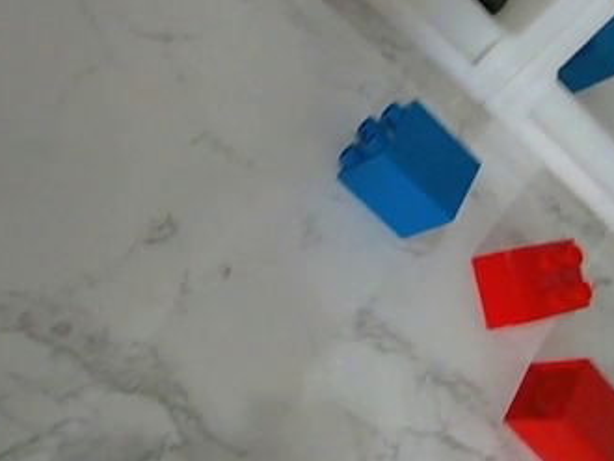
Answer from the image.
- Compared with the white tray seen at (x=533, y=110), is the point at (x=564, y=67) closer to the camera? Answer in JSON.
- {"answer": false}
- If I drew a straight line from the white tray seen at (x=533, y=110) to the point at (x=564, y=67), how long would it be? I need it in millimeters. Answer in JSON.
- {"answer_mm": 65}
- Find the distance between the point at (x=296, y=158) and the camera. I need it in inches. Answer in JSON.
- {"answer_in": 11.0}
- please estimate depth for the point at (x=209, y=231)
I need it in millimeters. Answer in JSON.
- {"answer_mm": 254}
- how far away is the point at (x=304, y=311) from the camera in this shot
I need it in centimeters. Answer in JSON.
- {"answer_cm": 26.7}
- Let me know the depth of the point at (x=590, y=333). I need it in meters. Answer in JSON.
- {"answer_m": 0.344}
